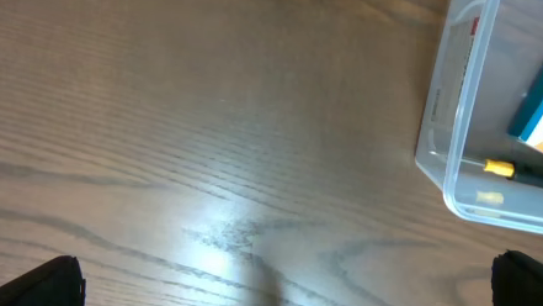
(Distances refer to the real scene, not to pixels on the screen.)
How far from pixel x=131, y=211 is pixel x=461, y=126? Somewhere around 27.5 centimeters.
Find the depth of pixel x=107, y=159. Approximately 35.0 centimeters.
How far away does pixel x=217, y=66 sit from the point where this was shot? Roughly 33.4 centimeters.
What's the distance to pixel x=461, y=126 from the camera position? Around 24.9 centimeters.
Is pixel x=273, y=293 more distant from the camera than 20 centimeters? yes
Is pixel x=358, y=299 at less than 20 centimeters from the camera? no
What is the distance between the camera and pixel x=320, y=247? Depth: 36.4 centimeters.
